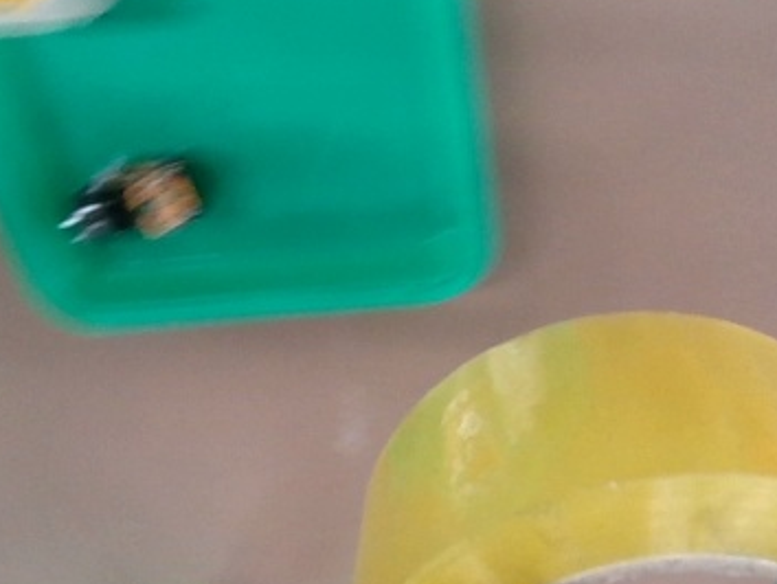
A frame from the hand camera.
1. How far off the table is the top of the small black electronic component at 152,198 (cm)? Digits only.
3.2
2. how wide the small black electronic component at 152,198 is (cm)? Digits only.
3.5
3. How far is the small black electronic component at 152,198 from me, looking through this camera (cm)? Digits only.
44.3
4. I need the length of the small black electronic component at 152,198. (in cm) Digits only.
6.5
